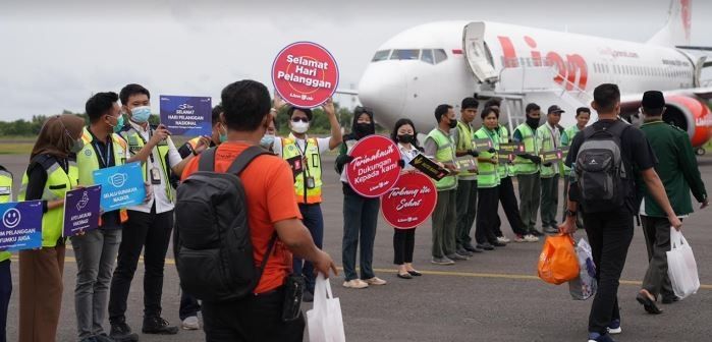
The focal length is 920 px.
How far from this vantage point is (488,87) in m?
23.6

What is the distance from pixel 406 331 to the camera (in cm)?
729

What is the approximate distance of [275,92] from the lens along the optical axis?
778 centimetres

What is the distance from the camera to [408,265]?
982cm

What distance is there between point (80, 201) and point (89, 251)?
0.58 meters

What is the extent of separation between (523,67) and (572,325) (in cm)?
1797

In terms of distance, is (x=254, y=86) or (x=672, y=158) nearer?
(x=254, y=86)

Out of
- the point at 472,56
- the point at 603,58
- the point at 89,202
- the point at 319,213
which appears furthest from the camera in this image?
the point at 603,58

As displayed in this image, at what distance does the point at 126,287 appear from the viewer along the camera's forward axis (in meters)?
7.12

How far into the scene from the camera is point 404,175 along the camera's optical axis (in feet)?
32.9

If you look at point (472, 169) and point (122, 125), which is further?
point (472, 169)

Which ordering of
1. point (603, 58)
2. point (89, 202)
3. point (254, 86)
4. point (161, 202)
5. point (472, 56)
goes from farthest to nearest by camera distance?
point (603, 58), point (472, 56), point (161, 202), point (89, 202), point (254, 86)

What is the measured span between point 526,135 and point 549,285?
4.58 m

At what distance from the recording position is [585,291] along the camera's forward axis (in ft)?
22.7

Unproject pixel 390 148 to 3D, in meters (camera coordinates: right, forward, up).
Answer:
(0.35, 9.47, 0.23)

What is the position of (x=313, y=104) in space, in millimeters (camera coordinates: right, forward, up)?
(-359, 7766, 561)

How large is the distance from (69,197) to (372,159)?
393cm

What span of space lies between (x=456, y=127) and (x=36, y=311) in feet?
21.6

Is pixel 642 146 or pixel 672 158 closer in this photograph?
pixel 642 146

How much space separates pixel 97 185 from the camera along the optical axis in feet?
20.2

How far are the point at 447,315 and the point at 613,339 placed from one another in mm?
1487

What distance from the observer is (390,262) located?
430 inches

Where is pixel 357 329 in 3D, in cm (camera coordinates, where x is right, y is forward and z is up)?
(1, 735, -126)
